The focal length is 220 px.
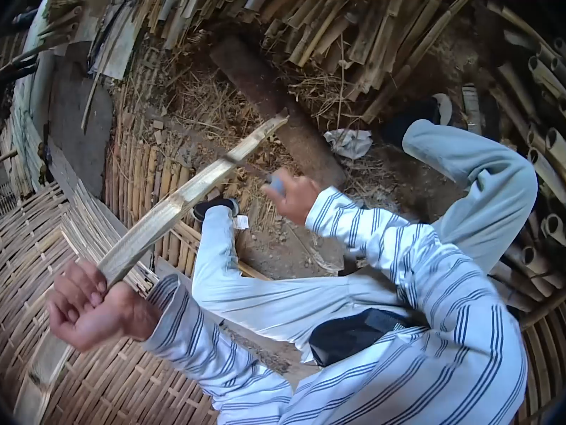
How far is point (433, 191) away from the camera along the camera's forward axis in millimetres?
633

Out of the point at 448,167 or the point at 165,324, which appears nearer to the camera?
the point at 165,324

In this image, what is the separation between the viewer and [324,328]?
386 mm

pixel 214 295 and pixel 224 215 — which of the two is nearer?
pixel 214 295

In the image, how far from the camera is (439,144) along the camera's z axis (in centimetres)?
36.2

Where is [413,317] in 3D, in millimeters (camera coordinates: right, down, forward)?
(228, 183, 298)

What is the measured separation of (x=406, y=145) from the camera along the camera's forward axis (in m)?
0.47

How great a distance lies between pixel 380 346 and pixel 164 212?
12.92 inches

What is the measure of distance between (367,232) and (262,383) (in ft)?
1.03

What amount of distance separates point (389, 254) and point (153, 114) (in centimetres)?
107.5

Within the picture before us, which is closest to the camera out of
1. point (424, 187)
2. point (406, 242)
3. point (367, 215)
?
point (406, 242)

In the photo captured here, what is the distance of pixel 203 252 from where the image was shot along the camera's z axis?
0.66m

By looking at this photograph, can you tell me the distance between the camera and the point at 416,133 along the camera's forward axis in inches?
16.98

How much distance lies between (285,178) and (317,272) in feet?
2.12

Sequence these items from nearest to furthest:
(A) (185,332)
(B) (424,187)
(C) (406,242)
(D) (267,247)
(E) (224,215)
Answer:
(A) (185,332)
(C) (406,242)
(B) (424,187)
(E) (224,215)
(D) (267,247)

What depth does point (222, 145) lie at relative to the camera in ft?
2.62

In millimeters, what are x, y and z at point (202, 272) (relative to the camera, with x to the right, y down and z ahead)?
(-231, 173, 580)

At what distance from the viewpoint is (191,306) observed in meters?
0.27

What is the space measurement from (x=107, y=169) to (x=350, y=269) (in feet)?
4.79

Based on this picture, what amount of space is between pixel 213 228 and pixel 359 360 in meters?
0.64

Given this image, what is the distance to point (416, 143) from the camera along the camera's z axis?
423 millimetres

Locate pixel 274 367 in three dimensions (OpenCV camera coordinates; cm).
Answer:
(-6.4, 121.3, 140.7)

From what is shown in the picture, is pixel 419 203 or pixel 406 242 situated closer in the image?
pixel 406 242
